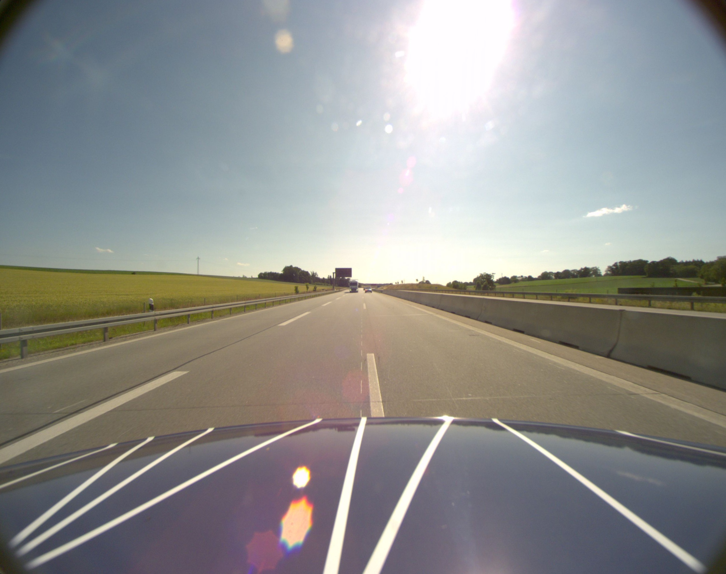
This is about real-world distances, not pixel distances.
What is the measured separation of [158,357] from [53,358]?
3.16m

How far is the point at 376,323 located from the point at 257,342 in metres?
5.20

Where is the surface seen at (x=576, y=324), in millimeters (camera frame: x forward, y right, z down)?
(6256, 5189, 842)

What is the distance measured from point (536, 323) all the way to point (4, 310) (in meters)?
32.5

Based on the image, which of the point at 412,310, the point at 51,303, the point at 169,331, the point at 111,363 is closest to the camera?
the point at 111,363

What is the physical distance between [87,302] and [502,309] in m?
34.8

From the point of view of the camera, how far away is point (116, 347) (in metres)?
7.94

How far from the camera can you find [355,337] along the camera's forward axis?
8.50m

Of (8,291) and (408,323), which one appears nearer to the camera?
(408,323)

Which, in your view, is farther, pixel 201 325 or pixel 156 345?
pixel 201 325

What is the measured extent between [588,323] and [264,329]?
1063 centimetres

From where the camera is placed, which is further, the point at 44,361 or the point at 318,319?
the point at 318,319

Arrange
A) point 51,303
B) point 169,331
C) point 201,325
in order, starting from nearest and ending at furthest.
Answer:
1. point 169,331
2. point 201,325
3. point 51,303

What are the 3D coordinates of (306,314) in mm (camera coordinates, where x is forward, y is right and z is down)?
(16151, -3670, 1560)

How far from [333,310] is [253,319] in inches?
231

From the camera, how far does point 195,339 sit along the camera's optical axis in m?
8.95

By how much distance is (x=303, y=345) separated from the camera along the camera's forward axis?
7.55 meters

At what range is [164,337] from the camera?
9.52 m

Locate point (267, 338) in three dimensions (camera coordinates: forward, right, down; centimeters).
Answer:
(869, -332, 167)

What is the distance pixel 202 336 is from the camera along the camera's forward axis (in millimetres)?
9421

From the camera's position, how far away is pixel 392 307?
63.7 feet

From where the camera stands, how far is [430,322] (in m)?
11.2

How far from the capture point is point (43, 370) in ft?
18.9
